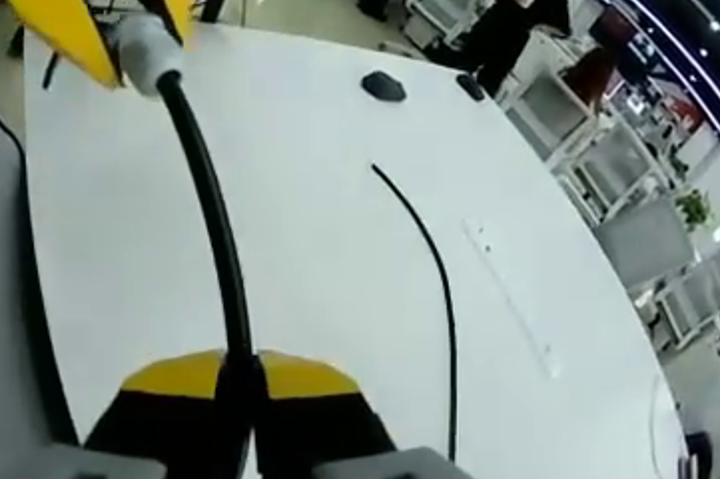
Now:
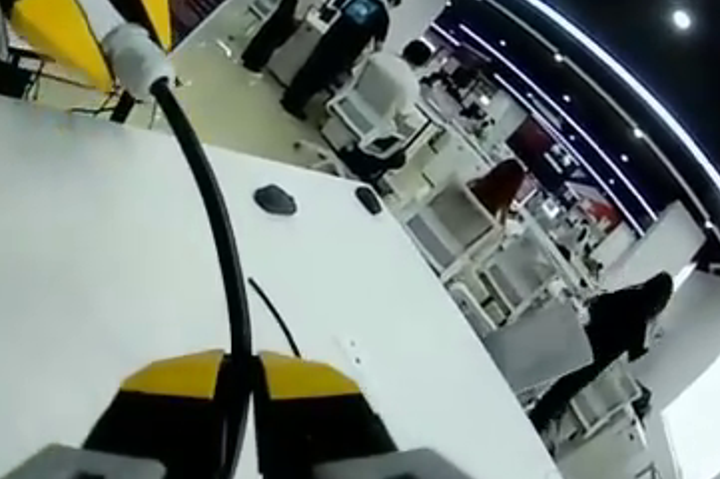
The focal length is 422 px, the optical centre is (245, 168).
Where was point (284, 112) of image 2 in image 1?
[363, 15]
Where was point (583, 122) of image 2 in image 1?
[660, 14]
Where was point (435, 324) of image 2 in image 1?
[550, 213]
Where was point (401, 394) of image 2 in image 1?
[529, 285]
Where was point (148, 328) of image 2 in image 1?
[277, 224]
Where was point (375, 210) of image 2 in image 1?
[479, 97]
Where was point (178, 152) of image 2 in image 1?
[277, 46]
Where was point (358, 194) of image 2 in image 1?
[459, 81]
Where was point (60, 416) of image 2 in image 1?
[193, 332]
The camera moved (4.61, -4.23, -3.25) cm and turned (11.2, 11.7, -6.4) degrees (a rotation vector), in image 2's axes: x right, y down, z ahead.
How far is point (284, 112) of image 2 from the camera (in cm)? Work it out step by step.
In image 1: (363, 15)
Lens distortion: too large to triangulate
Estimated depth ~ 376.6 cm
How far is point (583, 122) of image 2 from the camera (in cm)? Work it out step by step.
In image 1: (660, 14)
Lens distortion: too large to triangulate
Estimated depth ~ 437.6 cm
